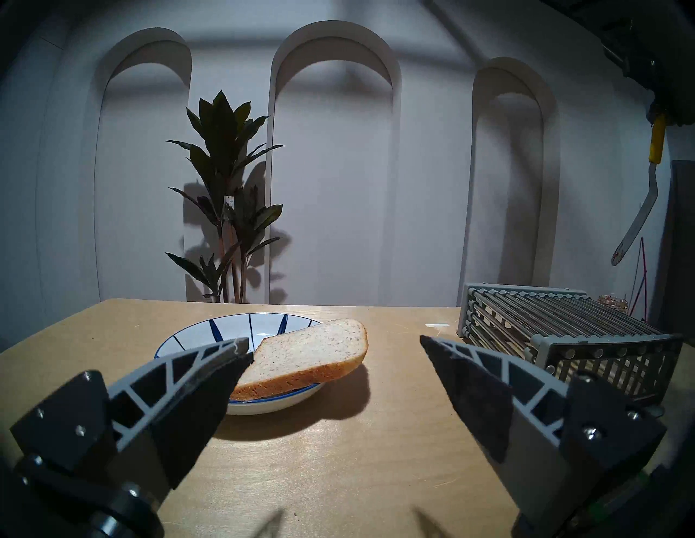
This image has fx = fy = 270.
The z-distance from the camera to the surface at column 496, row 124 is 179.7 cm.
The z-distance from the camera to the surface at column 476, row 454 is 18.8 cm.
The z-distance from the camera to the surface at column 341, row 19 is 140.3 cm.
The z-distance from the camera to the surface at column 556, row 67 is 157.8 cm.
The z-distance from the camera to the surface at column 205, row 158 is 123.0 cm.
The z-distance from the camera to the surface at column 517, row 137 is 182.7 cm.
